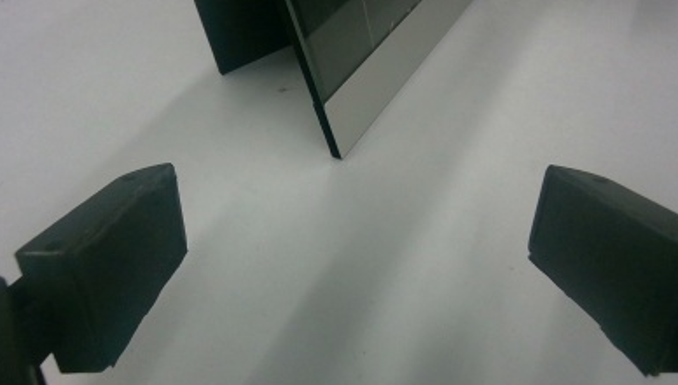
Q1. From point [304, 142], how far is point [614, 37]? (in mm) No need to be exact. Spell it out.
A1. one hundred seventy millimetres

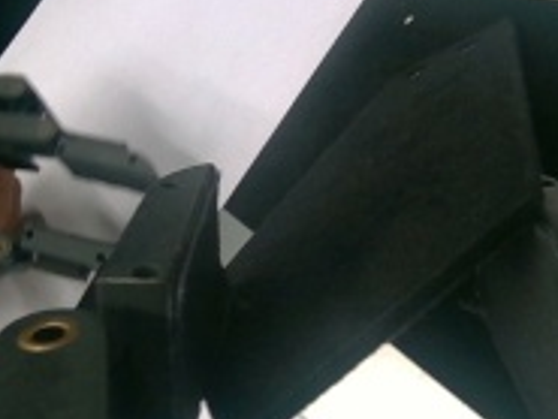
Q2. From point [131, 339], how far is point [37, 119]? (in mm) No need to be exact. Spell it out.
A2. two hundred three millimetres

